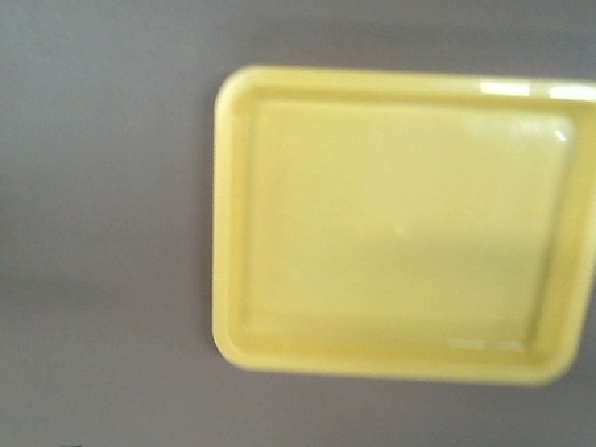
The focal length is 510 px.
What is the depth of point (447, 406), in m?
0.513
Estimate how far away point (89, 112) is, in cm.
44.7
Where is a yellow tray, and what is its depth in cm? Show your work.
Pixel: (409, 220)
Edges: (407, 378), (423, 75)
Span in pixels = √((423 − 407)² + (378 − 75)²) = 303 px
Actual span ≈ 26.9 cm
Distance from the camera = focal length × actual span / span in pixels = 510 × 26.9 / 303 = 45.3 cm
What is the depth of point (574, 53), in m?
0.421
